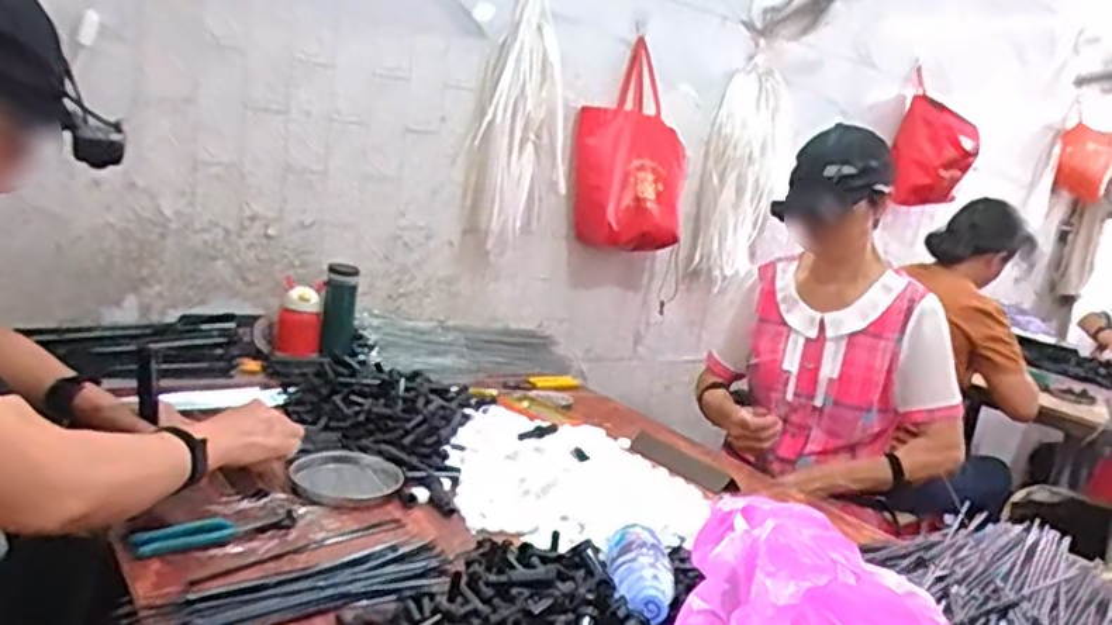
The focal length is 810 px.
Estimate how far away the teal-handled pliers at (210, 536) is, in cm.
86.4
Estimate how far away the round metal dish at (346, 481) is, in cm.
103.7
